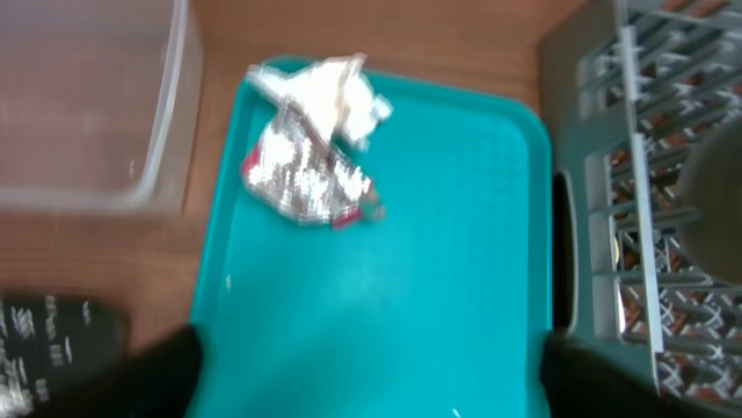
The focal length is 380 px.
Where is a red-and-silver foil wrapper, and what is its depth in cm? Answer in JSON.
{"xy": [299, 173], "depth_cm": 29.5}
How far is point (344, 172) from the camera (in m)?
0.30
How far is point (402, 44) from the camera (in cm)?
38.8
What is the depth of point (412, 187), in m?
0.35
